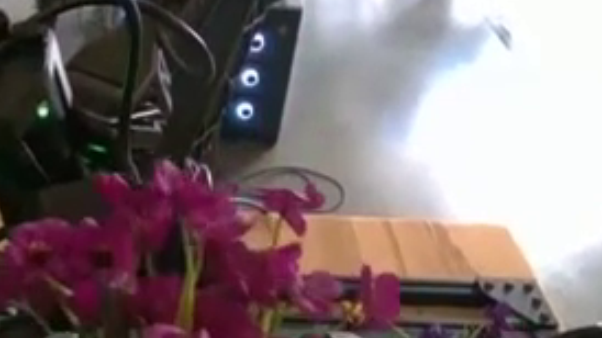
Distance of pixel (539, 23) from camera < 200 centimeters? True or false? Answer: false
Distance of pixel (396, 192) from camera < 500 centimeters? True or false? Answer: true
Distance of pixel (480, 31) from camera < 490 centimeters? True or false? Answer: true
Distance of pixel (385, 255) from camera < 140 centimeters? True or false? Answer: true
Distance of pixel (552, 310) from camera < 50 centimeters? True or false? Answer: false
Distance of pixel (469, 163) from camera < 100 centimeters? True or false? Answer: false
